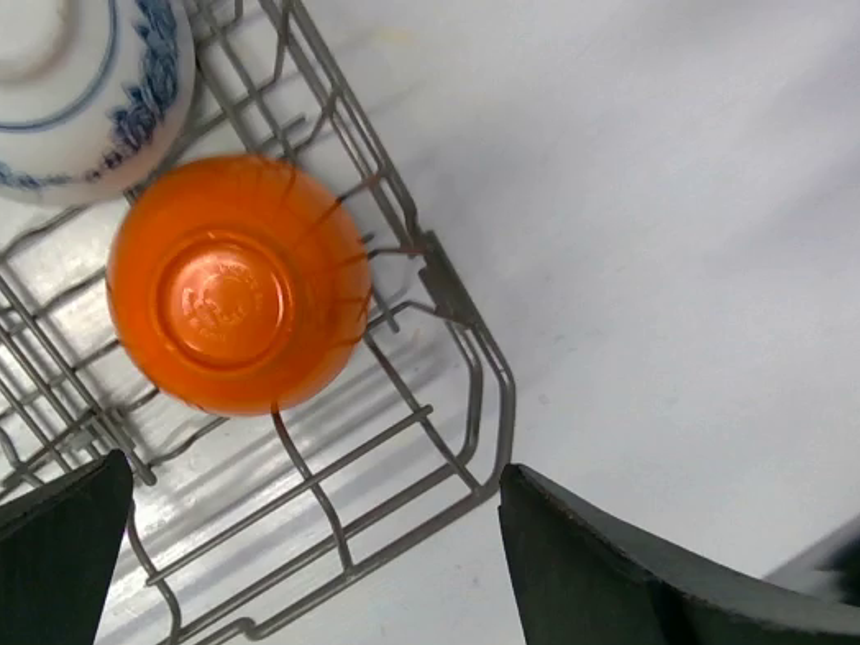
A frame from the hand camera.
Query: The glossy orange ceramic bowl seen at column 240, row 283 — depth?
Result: The glossy orange ceramic bowl seen at column 240, row 283 is at a depth of 23.8 cm.
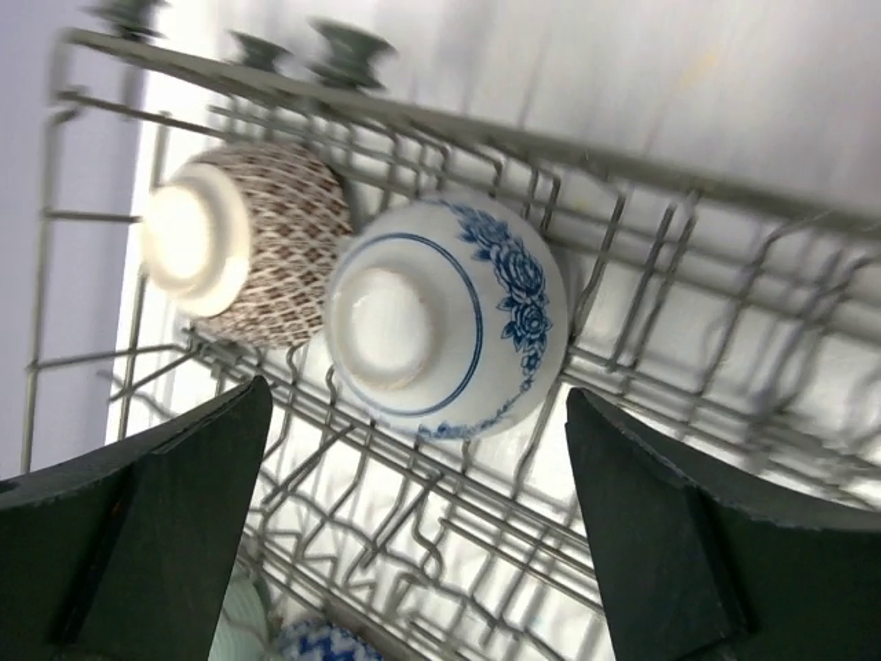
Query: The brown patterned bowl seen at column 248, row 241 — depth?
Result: The brown patterned bowl seen at column 248, row 241 is at a depth of 24.7 cm.
